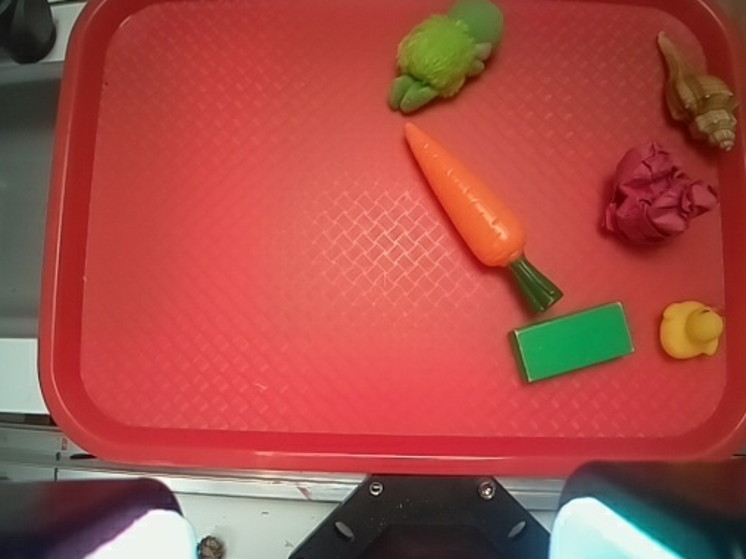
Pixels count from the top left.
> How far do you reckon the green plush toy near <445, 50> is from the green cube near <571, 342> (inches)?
approximately 6.8 in
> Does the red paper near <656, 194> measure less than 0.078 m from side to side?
yes
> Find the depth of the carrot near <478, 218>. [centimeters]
approximately 25.5 cm
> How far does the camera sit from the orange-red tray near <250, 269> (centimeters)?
approximately 28.1 cm
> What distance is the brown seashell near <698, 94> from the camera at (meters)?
approximately 0.254 m
